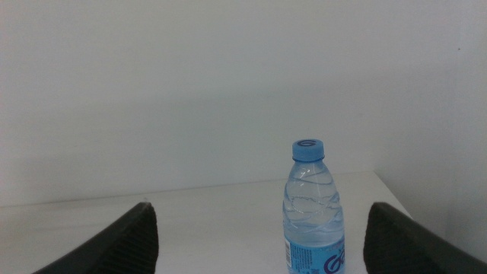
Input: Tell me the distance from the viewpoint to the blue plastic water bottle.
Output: ~13.8 inches
